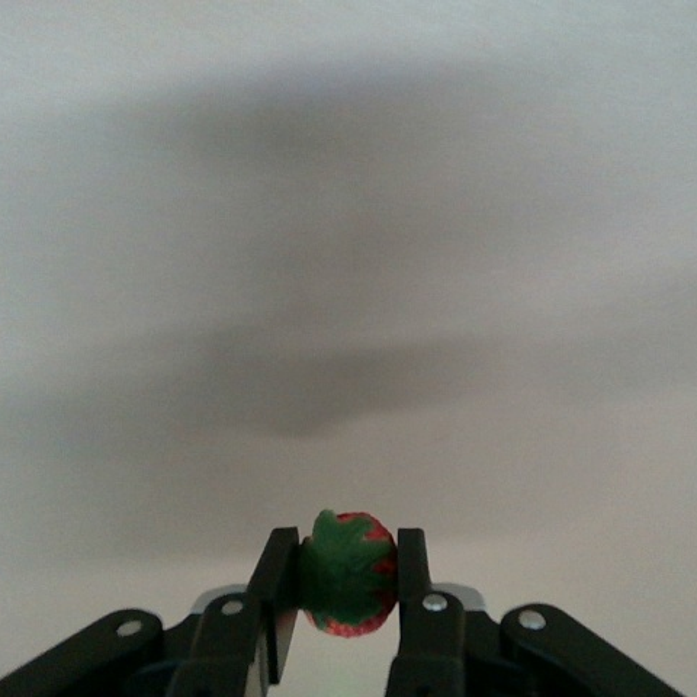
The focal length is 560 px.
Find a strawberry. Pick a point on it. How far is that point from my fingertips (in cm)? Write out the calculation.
Where the fingertips would meet: pixel (348, 555), depth ≈ 16.4 cm
Strawberry: pixel (347, 562), depth ≈ 14.9 cm
Ahead = object depth - fingertip depth = 14.9 - 16.4 = -1.5 cm
Right of the fingertips ≈ 0.1 cm
Down from the fingertips ≈ -0.3 cm
Distance = sqrt(ahead^2 + right^2 + down^2) = sqrt((-1.5)^2 + 0.1^2 + (-0.3)^2) = 1.5 cm
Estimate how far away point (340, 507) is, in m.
0.31
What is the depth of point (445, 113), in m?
0.21
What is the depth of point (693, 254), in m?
0.23
